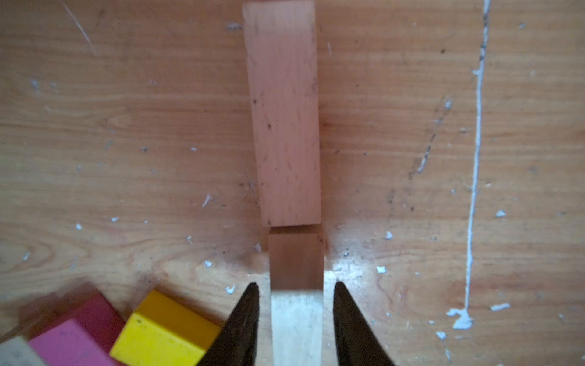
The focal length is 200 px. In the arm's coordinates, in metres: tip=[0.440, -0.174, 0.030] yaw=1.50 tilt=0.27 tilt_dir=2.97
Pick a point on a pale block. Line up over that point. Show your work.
Pale block: at (295, 263)
Where the gripper would land: (296, 292)
Gap right in the image ≈ 0.000 m
Gap up in the image ≈ 0.020 m
Image right, in the arm's axes = (cos(yaw), sin(yaw)) = (cos(1.50), sin(1.50)) = (0.071, 0.997)
Image up, in the arm's axes = (-sin(yaw), cos(yaw)) = (-0.997, 0.071)
Move = gap right × image right + gap up × image up = 0.000 × (0.071, 0.997) + 0.020 × (-0.997, 0.071) = (-0.020, 0.001) m
Goal = tip + move = (0.440, -0.174) + (-0.020, 0.001) = (0.420, -0.173) m
Length of the move = √((-0.020)² + 0.001²) = 0.02002 m
Already lined up (within 0.02 m)? 0.02002 ≥ 0.02, so no
